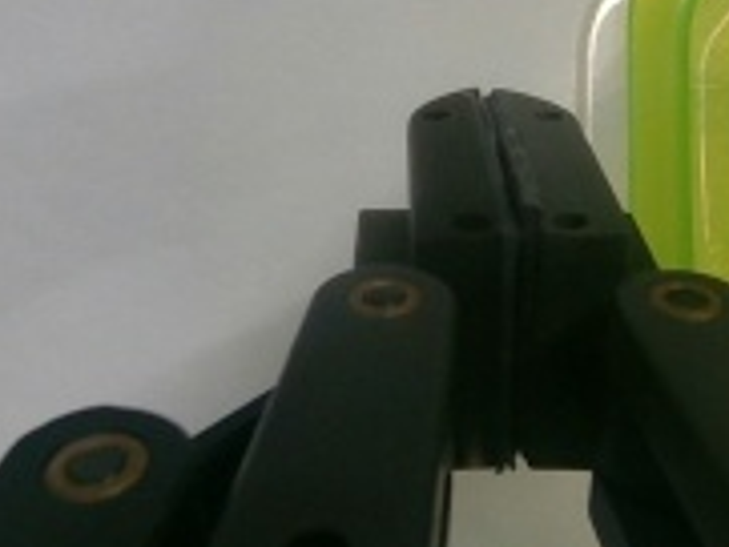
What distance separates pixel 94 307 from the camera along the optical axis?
13.5 centimetres

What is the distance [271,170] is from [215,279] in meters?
0.02

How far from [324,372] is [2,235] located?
0.267 feet

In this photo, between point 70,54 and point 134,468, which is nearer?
point 134,468

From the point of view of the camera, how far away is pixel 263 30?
0.14 metres

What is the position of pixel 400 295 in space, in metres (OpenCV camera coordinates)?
(0.003, 0.002, 0.080)

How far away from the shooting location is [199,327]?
0.452 feet

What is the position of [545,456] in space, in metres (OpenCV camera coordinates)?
(0.019, 0.018, 0.090)

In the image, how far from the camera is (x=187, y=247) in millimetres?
138

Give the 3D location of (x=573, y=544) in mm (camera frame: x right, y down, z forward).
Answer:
(35, 45, 148)

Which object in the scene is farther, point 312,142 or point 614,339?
point 312,142

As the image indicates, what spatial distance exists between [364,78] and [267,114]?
0.02 m

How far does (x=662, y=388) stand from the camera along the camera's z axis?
67 millimetres

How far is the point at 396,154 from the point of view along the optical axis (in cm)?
14.7

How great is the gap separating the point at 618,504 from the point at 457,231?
0.096 feet

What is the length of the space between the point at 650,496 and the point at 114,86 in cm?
10.2

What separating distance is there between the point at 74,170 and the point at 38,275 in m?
0.02

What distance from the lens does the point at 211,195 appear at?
0.14 meters

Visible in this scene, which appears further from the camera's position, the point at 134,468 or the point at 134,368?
the point at 134,368

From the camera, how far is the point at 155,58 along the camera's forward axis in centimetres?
13.9

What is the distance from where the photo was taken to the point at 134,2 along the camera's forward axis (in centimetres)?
13.9
